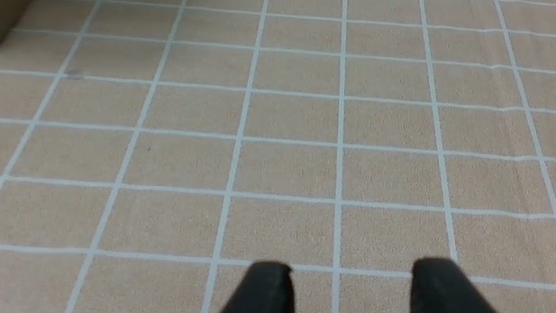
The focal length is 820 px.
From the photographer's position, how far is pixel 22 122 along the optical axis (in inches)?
15.31

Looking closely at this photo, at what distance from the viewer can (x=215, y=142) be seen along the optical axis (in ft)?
1.249

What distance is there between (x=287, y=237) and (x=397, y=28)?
18.4cm

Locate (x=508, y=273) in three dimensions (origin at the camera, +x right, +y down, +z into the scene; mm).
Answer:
(91, 46, 322)

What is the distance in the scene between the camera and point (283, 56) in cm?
44.1

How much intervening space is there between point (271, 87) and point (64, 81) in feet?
0.339

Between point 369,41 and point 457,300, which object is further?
point 369,41

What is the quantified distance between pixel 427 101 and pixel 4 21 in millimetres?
221

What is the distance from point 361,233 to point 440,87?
12.0 centimetres

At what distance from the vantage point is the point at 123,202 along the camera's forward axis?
1.143 feet

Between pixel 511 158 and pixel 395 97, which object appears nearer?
pixel 511 158

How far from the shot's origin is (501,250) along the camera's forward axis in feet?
1.089

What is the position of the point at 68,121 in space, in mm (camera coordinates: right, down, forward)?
(-98, -17, 390)

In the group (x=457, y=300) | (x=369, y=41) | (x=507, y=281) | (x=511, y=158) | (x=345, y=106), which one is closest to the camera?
(x=457, y=300)

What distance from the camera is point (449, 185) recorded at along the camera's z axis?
0.363 meters

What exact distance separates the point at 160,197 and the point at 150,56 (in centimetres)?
11.2

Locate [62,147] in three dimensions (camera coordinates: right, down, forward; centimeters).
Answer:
(-9.7, -0.4, 37.5)

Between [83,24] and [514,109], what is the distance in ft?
0.785

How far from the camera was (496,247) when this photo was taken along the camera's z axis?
0.333m

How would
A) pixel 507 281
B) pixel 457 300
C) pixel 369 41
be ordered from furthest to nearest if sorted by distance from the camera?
pixel 369 41
pixel 507 281
pixel 457 300

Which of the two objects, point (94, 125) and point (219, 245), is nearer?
point (219, 245)

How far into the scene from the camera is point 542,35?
1.534 feet

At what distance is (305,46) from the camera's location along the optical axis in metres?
0.448
